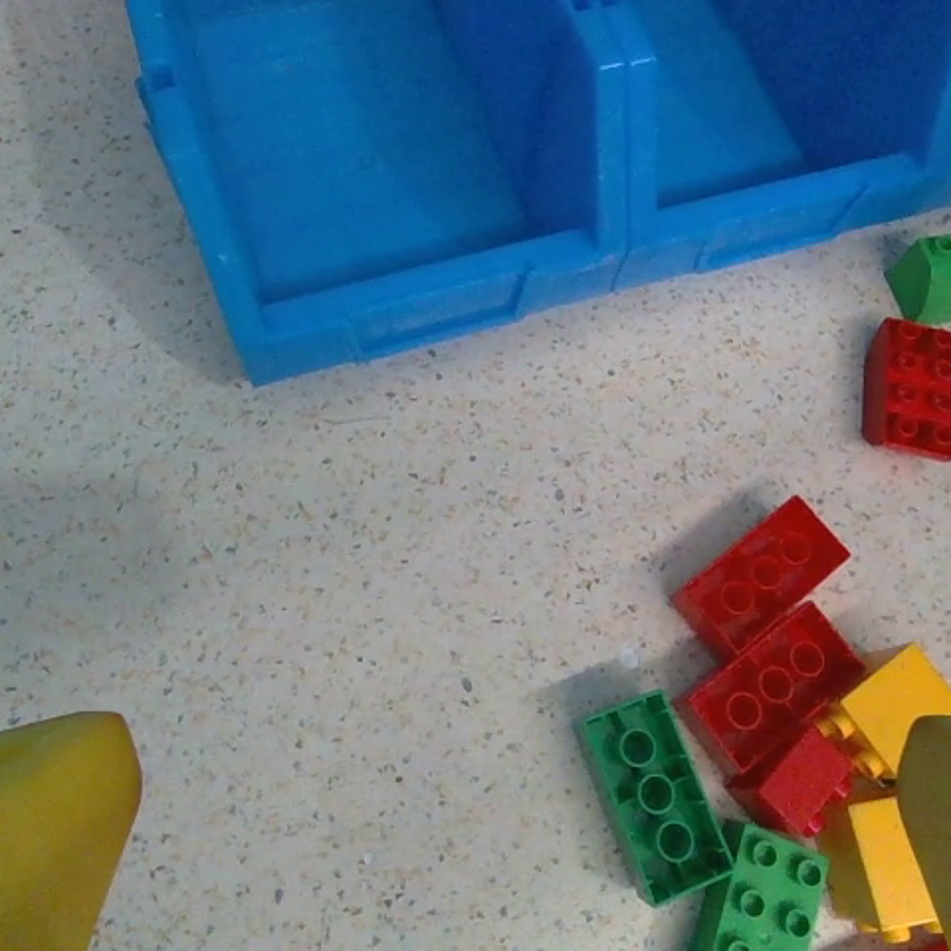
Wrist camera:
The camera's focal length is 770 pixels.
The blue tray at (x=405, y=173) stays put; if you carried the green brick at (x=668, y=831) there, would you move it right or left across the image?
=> left
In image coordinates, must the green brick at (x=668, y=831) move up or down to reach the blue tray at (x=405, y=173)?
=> up
